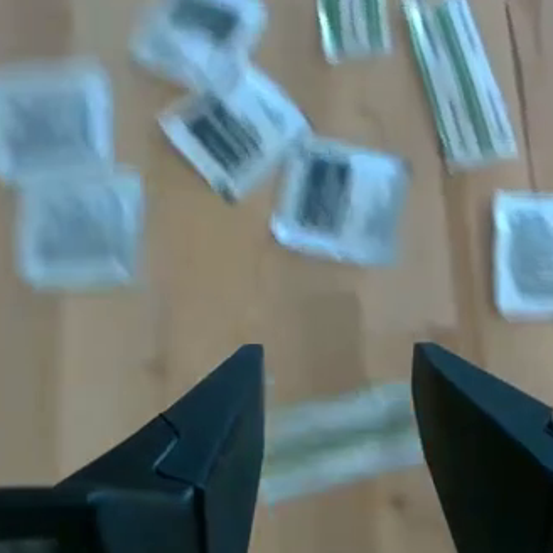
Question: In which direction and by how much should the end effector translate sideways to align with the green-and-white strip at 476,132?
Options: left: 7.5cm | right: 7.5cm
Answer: right: 7.5cm

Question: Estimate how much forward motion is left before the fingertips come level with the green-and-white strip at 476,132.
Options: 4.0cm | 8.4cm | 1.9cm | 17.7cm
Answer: 17.7cm

